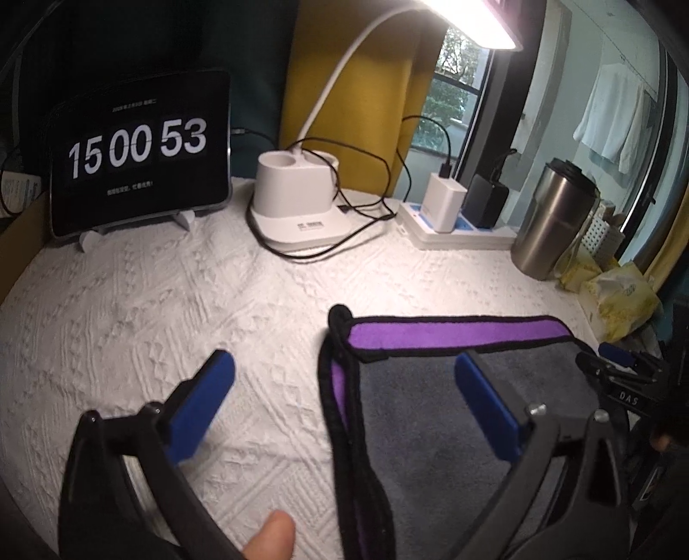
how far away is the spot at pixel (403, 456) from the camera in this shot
4.8 inches

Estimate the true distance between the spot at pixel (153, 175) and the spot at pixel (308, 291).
8.7 inches

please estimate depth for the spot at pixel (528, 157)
64.1 inches

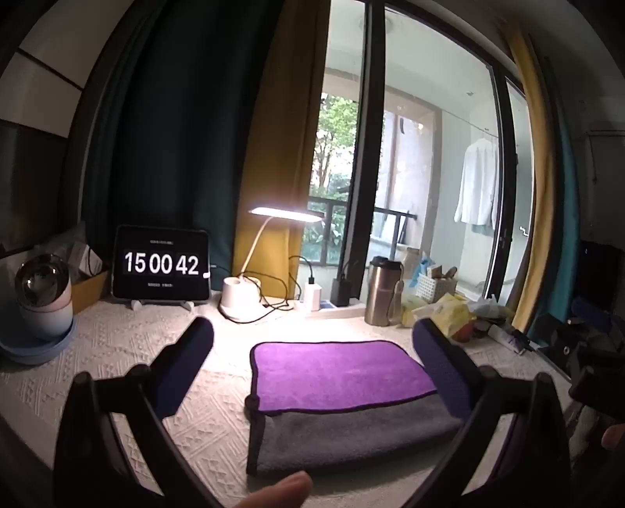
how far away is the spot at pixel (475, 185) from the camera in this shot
63.5 inches

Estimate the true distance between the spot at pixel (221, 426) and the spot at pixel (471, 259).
106.6 inches

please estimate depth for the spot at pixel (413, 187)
93.8 inches

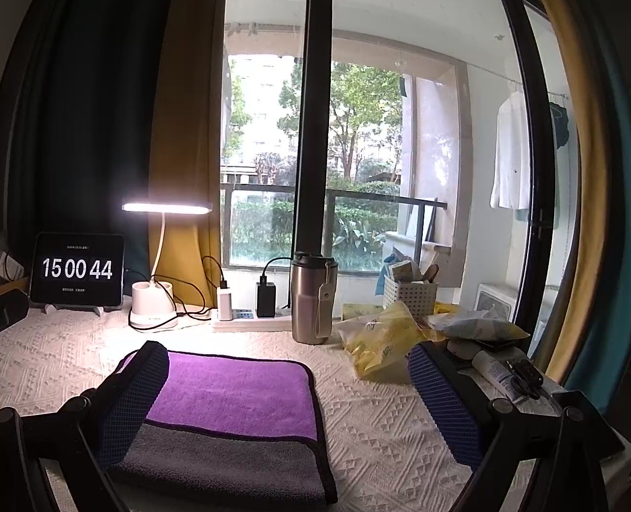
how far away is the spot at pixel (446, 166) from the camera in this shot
88.5 inches

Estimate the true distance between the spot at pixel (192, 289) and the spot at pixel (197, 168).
10.4 inches

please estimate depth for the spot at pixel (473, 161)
83.1 inches

